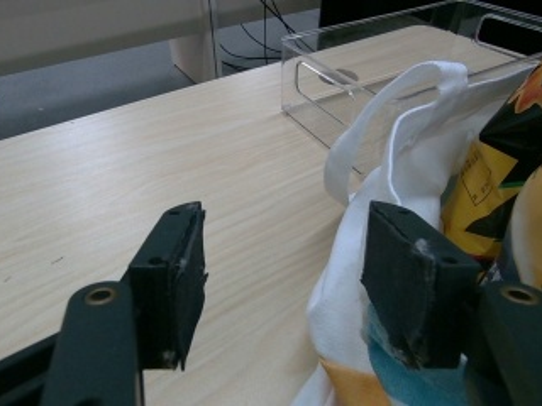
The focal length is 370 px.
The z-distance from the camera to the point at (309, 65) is 0.3 meters.
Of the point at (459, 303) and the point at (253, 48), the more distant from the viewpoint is the point at (253, 48).
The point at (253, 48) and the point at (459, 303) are 2.1 meters apart.
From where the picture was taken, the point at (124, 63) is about 2.0 meters away.
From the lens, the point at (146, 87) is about 1.8 meters away.
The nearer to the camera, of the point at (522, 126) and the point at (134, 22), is the point at (522, 126).
